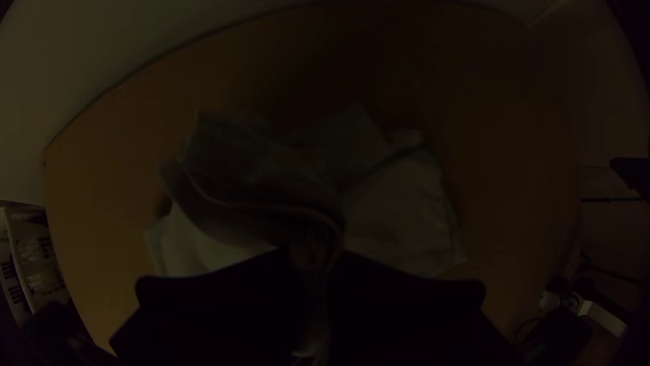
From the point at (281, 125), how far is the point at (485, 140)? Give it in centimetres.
29.5
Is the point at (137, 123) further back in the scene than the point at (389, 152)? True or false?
True.
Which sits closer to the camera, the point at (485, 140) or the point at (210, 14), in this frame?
point at (210, 14)
